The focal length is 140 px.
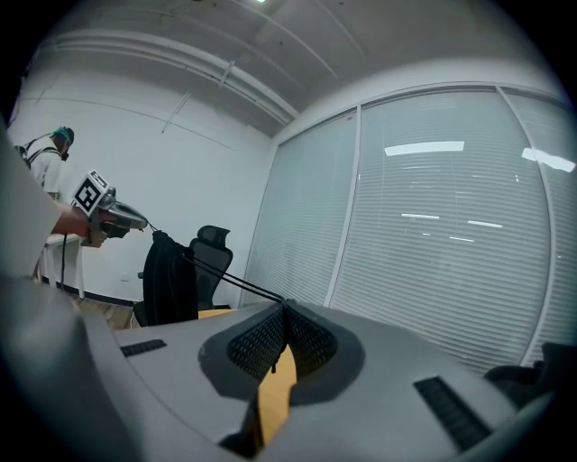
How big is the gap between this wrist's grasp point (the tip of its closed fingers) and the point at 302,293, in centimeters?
85.8

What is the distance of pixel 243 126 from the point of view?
4.842 feet

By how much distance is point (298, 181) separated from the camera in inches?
45.22

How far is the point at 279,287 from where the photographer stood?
3.482 ft

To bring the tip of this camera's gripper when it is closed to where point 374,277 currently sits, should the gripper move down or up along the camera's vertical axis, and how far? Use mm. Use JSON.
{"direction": "down", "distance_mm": 159}

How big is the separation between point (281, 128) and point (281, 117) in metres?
0.21

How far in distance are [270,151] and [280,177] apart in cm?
63.1

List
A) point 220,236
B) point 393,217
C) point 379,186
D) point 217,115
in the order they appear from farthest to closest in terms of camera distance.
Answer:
point 217,115 → point 220,236 → point 379,186 → point 393,217

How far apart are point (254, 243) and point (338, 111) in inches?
60.98

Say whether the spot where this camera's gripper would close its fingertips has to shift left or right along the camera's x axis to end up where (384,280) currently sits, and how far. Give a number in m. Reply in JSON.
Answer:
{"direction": "right", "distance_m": 0.444}

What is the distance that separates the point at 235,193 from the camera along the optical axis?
147.5 centimetres

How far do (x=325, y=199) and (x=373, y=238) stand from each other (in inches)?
16.45

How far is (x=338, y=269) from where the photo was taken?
72.5 centimetres

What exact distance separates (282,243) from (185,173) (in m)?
1.25

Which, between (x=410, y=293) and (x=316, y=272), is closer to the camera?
(x=410, y=293)

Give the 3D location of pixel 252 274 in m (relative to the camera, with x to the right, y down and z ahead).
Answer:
(-0.395, 0.443, 1.393)

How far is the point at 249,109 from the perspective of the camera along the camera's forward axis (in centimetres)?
148.8

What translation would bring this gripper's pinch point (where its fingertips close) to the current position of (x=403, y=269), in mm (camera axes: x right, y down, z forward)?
(506, 105, 379)

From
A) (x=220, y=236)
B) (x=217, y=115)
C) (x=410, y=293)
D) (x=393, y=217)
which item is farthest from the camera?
(x=217, y=115)

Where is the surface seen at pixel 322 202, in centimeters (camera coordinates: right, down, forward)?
(22.6, -21.4, 92.0)

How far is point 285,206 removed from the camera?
47.87 inches

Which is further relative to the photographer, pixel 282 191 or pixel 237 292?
pixel 237 292

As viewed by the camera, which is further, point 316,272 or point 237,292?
point 237,292

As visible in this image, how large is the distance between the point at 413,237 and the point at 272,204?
1.20m

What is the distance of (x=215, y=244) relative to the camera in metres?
1.08

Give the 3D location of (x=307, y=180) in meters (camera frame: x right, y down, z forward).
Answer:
(0.148, -0.430, 1.070)

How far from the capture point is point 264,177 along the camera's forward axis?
1.61 metres
